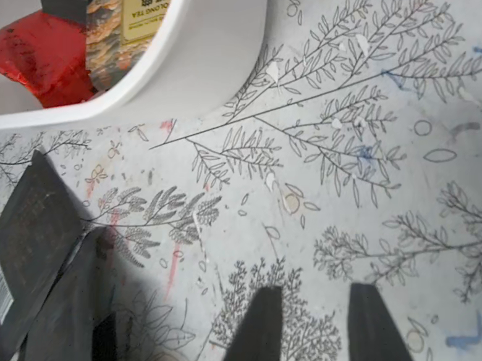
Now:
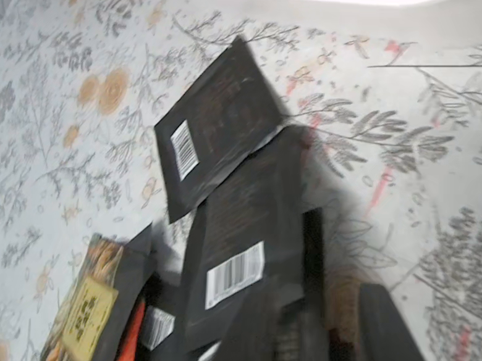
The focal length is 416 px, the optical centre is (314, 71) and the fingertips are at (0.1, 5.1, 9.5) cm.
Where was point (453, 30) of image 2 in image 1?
[194, 99]
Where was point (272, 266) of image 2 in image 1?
out of view
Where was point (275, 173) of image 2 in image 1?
[76, 288]
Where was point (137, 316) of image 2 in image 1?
out of view
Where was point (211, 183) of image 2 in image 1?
[29, 317]
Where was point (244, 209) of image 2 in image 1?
[50, 338]
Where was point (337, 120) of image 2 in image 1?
[132, 210]
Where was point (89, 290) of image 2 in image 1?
out of view
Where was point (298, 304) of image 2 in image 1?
out of view
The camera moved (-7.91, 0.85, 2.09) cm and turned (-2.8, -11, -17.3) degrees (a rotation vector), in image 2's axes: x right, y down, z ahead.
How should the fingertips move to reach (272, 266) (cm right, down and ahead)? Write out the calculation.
In image 1: out of view, so can't triangulate
Depth ≈ 17.3 cm
Right of the camera ≈ -1.8 cm
Down from the camera ≈ 7.6 cm
Offset = (right, down, depth) - fingertips = (-1.8, 7.6, 17.3) - (0.1, 5.1, 9.5) = (-1.9, 2.5, 7.8) cm
Would closing now pinch that exact spot? no
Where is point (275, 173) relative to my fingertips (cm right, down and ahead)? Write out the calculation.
In image 1: (76, 288)
Lens distortion: small
Corrected for the turn = (76, 288) rotated by (2.8, 11, 17.3) degrees = (132, 185)
Parallax in x = 132 - 275 = -143 px
Pixels from centre = 132 - 314 = -182 px
Depth = (focal length × move right - pixels from centre × move ahead) / parallax = (416 × (-7.91) - (-182) × 2.09) / (-143) = (-3290.56 - (-380.38)) / (-143) = -2910.18 / (-143) = 20.4 cm
Right of the camera ≈ -1.9 cm
Down from the camera ≈ 4.6 cm
Offset = (right, down, depth) - fingertips = (-1.9, 4.6, 20.4) - (0.1, 5.1, 9.5) = (-2.0, -0.5, 10.9) cm
Would closing now pinch that exact spot? no
